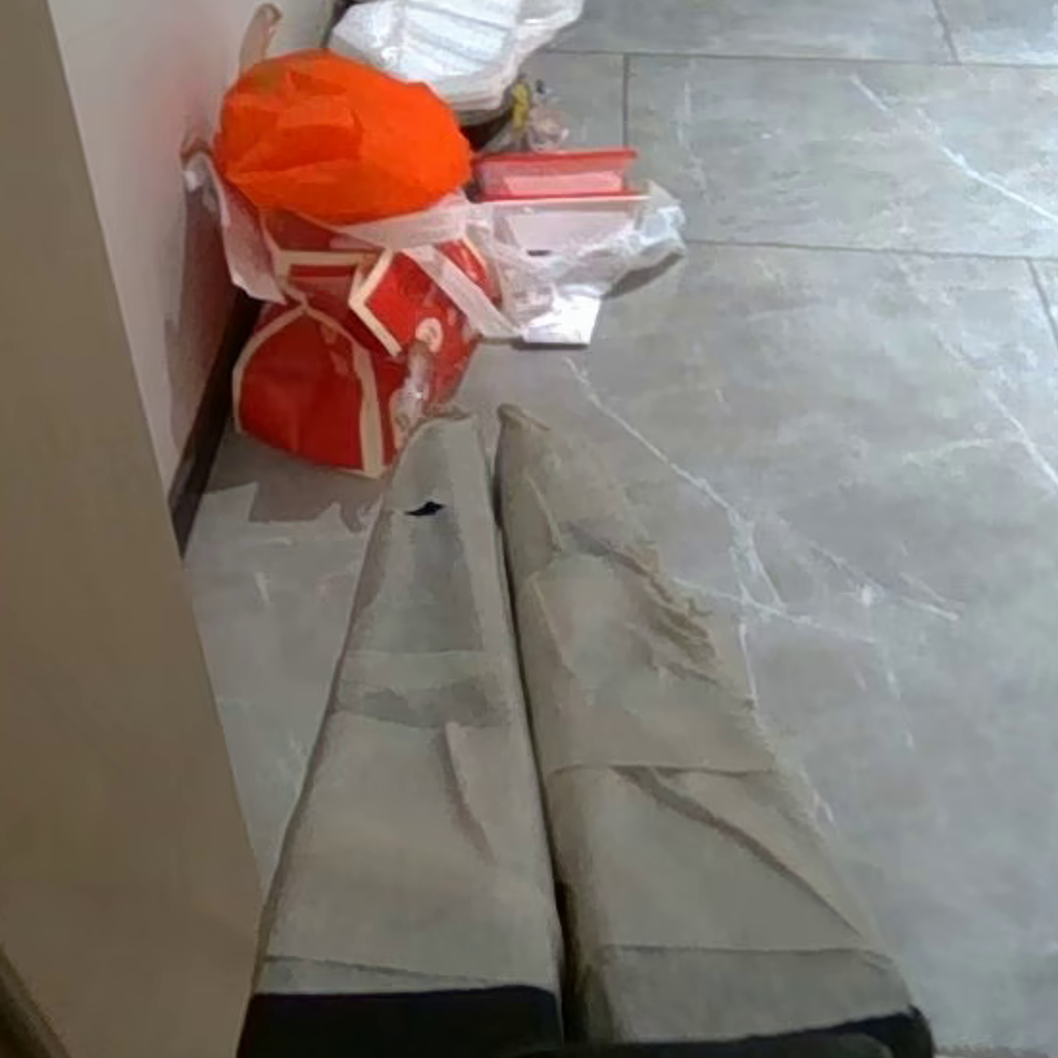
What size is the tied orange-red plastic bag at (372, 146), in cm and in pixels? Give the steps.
Real size ~ 19.4 cm
Opposite edges: (222, 116), (470, 167)
Size in the image = sqrt((470 - 222)**2 + (167 - 116)**2) = 253 px
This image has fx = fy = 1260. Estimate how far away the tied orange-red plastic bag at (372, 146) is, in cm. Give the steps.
Distance from the camera = focal length * real size / size in the image = 1260 * 19.4 / 253 = 96.6 cm
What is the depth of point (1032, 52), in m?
1.547
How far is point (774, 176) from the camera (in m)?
1.381
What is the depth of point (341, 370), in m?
1.045
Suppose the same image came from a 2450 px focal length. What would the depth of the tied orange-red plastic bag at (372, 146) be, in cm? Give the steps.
Distance from the camera = focal length * real size / size in the image = 2450 * 19.4 / 253 = 187.9 cm
